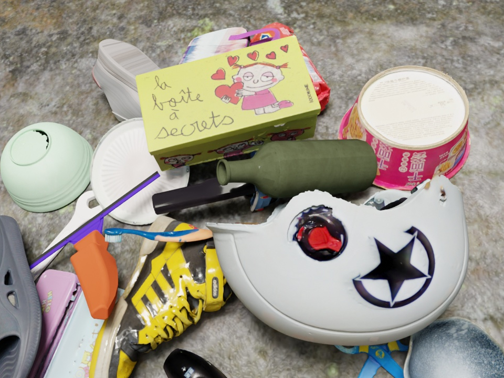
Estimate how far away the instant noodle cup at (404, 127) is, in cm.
66.1
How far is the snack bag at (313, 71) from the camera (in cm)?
74.7
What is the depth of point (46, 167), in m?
0.708
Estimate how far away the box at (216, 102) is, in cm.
64.1
